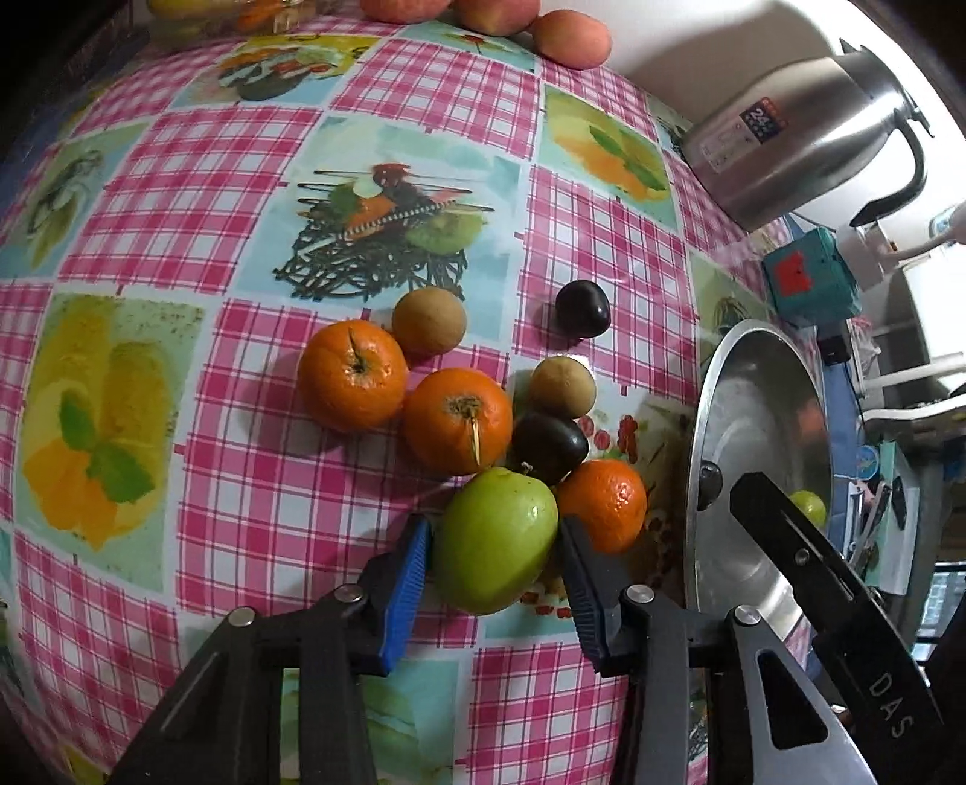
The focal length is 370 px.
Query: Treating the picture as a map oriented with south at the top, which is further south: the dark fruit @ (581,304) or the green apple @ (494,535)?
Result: the dark fruit
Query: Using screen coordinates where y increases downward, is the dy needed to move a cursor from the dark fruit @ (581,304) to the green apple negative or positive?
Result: positive
